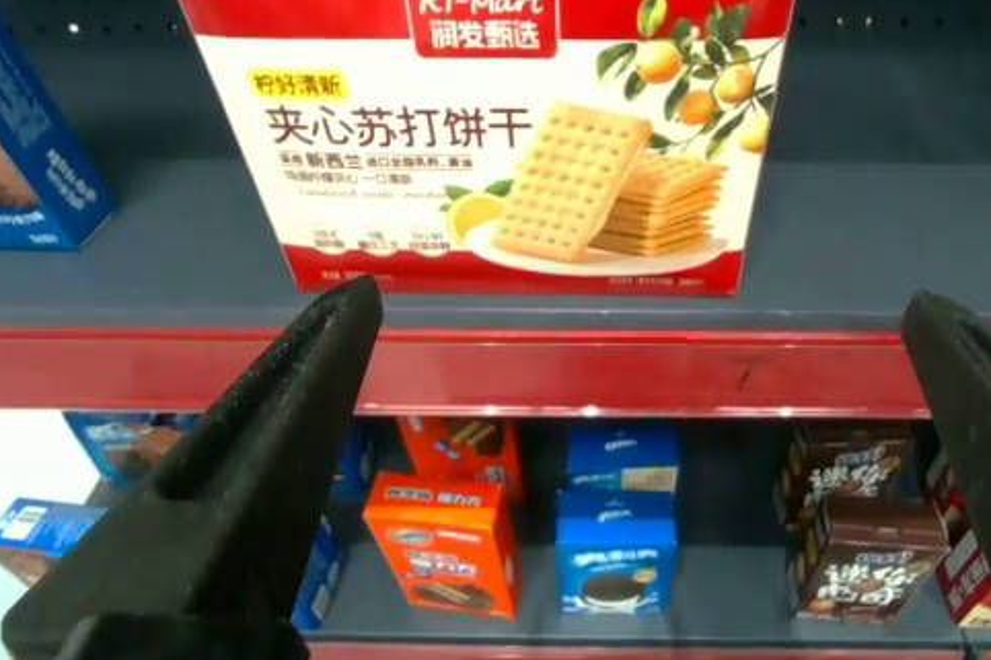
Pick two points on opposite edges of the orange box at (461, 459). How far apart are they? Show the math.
Actual size ≈ 10.2 cm
Edges: (412, 459), (517, 459)
Size in the image = 517 - 412 = 105 px
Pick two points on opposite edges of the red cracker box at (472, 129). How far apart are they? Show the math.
Actual size ≈ 22.5 cm
Edges: (235, 129), (767, 129)
Size in the image = 767 - 235 = 532 px
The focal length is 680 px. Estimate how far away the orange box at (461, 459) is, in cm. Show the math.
Distance = focal length × actual size / size in the image = 680 × 10.2 / 105 = 66.1 cm
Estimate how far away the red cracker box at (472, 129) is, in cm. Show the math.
Distance = focal length × actual size / size in the image = 680 × 22.5 / 532 = 28.8 cm
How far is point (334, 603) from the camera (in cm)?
64.5
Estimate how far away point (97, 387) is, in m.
0.343
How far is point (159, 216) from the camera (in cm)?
37.9
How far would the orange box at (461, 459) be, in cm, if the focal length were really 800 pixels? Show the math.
Distance = focal length × actual size / size in the image = 800 × 10.2 / 105 = 77.7 cm
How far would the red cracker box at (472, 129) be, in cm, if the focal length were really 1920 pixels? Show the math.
Distance = focal length × actual size / size in the image = 1920 × 22.5 / 532 = 81.2 cm
